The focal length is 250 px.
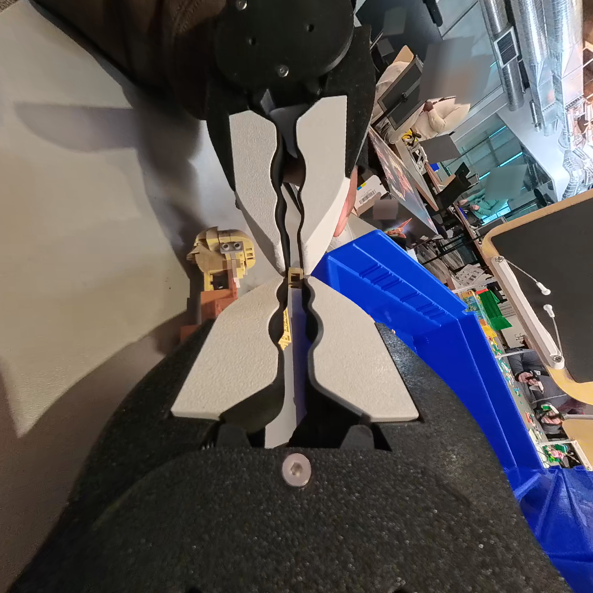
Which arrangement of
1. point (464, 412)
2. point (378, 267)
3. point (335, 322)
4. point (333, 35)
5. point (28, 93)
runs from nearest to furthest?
point (464, 412) → point (335, 322) → point (333, 35) → point (28, 93) → point (378, 267)

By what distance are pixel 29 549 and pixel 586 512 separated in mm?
393

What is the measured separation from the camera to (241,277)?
196 mm

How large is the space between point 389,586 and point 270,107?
18.9cm

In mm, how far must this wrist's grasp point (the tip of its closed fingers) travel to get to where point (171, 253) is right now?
111

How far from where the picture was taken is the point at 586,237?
431 millimetres

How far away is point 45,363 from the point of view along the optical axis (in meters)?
0.12

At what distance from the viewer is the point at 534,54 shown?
4064mm

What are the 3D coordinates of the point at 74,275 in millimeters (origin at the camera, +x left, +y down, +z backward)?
(129, -12, -145)

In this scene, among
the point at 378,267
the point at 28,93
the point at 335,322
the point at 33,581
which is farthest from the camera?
the point at 378,267

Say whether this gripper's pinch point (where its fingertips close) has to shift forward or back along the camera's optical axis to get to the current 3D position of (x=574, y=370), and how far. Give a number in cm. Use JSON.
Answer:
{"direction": "forward", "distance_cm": 25.1}

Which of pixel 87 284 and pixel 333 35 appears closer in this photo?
pixel 333 35

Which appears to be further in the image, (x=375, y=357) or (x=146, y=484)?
(x=375, y=357)

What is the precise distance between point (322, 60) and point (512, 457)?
0.44 m

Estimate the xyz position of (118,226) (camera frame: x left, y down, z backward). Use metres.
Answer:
(0.124, -0.048, -0.173)

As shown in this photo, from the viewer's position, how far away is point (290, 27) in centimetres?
12.6

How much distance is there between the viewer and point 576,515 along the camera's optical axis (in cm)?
21.9

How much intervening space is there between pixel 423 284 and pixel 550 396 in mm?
1982

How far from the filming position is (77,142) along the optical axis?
17.8 centimetres

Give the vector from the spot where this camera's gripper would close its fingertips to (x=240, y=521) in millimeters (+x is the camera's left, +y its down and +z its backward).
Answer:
(9, 47, 101)

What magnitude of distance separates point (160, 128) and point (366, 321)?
0.27m

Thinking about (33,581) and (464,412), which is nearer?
(33,581)

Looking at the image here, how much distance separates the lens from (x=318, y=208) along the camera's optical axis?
0.436 ft

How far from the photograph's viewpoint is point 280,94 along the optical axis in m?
0.14

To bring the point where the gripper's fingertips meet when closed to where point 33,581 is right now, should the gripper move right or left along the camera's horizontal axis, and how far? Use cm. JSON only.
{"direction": "left", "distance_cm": 4.1}

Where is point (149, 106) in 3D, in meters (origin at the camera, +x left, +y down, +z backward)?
(0.142, -0.183, -0.239)
